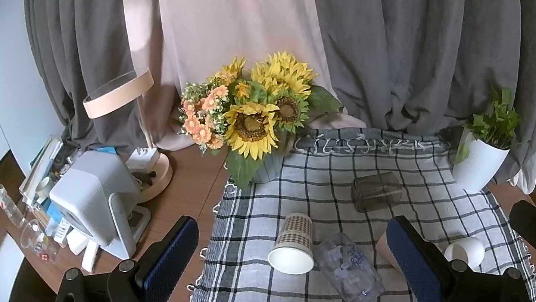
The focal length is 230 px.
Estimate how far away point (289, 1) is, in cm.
40.5
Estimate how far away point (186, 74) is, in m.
0.511
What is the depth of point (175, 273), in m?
0.078
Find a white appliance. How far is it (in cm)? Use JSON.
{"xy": [96, 196], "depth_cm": 28.3}
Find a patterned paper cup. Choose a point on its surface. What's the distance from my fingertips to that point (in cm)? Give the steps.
Where the fingertips would meet: at (291, 212), depth ≈ 13.1 cm
Patterned paper cup: at (289, 256), depth ≈ 33.3 cm
Ahead = object depth - fingertip depth = 33.3 - 13.1 = 20.2 cm
Right of the fingertips ≈ -0.3 cm
Down from the fingertips ≈ 12.9 cm
Total distance = sqrt(ahead^2 + right^2 + down^2) = sqrt(20.2^2 + (-0.3)^2 + 12.9^2) = 24.0 cm
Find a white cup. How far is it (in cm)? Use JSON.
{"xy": [467, 250], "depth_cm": 28.4}
